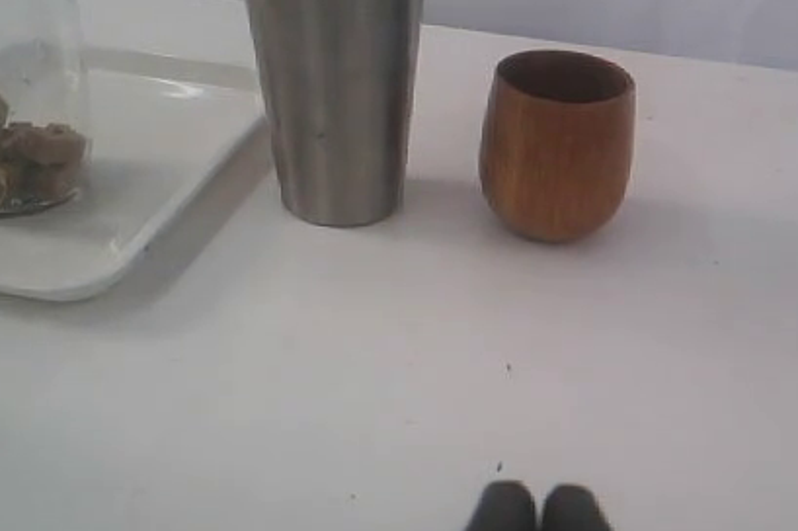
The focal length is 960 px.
**Considering only width, is the brown cup @ (558, 127) too wide to pass between fingers opened to 2.1 inches? Return a boolean.**
true

**How must the brown cup @ (558, 127) translate in the camera frame (left/right, up/down, forward/back) to arrive where the white tray @ (172, 118) is? No need to be exact.**
9 inches left; 1 inch up; 5 inches forward

